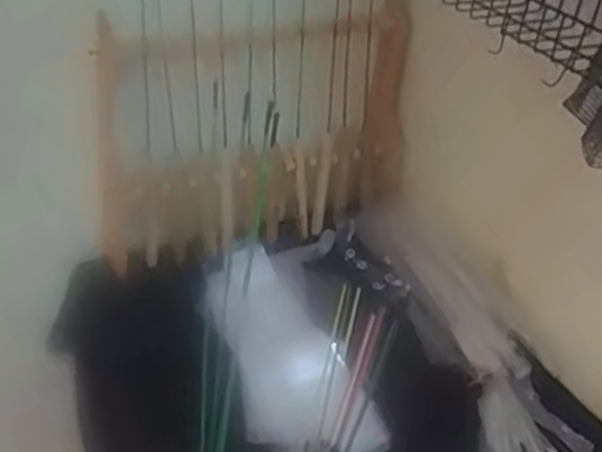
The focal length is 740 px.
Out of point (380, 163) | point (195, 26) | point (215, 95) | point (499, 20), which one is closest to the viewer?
point (499, 20)

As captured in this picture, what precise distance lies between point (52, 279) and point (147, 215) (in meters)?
0.209

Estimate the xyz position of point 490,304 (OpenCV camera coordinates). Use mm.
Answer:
(260, 107, 1029)

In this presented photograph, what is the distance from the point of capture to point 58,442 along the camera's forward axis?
1379 mm

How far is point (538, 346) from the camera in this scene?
99.3 centimetres

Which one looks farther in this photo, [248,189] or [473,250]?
[248,189]

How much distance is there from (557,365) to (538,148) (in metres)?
0.286

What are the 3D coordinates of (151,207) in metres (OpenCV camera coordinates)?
(-0.224, -0.028, 1.099)

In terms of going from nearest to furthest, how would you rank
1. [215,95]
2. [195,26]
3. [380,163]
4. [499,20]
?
1. [499,20]
2. [195,26]
3. [215,95]
4. [380,163]

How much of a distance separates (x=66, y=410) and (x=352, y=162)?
69.7 cm

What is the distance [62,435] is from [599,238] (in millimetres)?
1003

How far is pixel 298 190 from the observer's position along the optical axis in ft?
3.911

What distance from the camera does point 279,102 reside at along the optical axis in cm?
115.7

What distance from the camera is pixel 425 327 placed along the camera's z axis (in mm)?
1040

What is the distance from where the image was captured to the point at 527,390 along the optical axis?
95.3cm

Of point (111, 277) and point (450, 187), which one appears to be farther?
point (111, 277)

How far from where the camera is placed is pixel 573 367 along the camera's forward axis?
3.187ft

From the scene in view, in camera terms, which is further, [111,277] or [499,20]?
[111,277]

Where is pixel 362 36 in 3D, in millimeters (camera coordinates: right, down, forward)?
(98, -303, 1187)

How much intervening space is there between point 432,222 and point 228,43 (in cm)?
39.6

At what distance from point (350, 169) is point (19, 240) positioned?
0.532m

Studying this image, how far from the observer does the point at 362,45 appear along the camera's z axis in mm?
1195

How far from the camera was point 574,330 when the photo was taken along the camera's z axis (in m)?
0.966
